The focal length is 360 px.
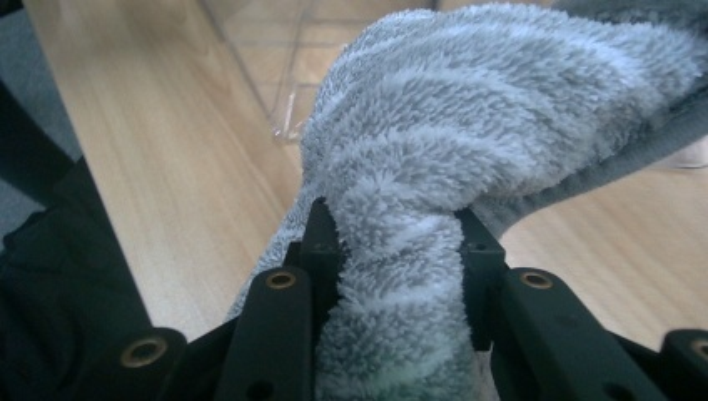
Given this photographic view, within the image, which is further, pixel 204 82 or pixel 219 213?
pixel 204 82

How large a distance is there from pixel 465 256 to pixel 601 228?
0.511ft

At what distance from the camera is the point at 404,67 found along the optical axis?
0.086 metres

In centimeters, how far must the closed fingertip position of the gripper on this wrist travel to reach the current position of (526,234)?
11.4

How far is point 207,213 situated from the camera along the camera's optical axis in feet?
0.681

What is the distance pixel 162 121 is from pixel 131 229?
0.073 m

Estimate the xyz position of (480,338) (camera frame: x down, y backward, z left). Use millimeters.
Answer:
(29, -77, -27)

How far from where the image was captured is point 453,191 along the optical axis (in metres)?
0.077

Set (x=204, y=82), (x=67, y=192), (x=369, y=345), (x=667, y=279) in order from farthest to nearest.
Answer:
(x=67, y=192), (x=204, y=82), (x=667, y=279), (x=369, y=345)

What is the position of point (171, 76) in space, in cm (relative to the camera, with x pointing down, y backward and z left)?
(-8.5, -24.7, 12.5)

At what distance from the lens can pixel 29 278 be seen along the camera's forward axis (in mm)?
287

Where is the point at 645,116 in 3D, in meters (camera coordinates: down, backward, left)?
(-0.017, -0.075, -0.061)

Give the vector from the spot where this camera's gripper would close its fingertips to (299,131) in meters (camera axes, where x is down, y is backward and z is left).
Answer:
(-0.049, -0.111, 0.042)

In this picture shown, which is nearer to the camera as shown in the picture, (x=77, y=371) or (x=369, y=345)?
(x=369, y=345)

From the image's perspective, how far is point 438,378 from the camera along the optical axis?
0.070 m

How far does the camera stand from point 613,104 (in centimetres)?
7.2

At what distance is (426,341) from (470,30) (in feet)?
0.225

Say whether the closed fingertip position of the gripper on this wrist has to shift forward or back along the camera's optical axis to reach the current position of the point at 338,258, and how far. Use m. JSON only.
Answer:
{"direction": "back", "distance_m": 0.034}

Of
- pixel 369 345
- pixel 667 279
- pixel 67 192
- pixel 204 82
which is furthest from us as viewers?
pixel 67 192

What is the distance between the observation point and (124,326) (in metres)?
0.270

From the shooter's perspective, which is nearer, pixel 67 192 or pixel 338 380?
pixel 338 380

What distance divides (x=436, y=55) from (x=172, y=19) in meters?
0.259

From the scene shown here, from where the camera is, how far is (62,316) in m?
0.269

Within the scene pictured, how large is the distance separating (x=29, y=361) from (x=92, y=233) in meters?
0.098

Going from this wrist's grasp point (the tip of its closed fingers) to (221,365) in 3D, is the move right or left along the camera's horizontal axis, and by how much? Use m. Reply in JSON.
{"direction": "left", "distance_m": 0.033}

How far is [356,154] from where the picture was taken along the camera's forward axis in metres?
0.085
